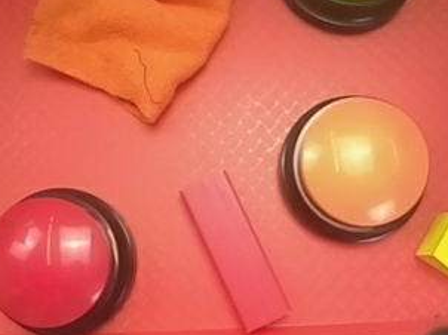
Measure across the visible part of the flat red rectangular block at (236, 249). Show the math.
Real size ~ 2.9 cm
Edge pixels: (213, 261), (257, 240)
Size in pixels = sqrt((257 - 213)**2 + (261 - 240)**2) = 49 px
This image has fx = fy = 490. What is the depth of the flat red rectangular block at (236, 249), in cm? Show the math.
Depth = focal length * real size / size in pixels = 490 * 2.9 / 49 = 29.0 cm
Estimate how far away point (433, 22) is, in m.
0.30
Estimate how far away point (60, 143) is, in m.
0.30
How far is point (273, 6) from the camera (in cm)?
30.9
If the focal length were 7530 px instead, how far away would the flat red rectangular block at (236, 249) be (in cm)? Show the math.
Depth = focal length * real size / size in pixels = 7530 * 2.9 / 49 = 445.7 cm
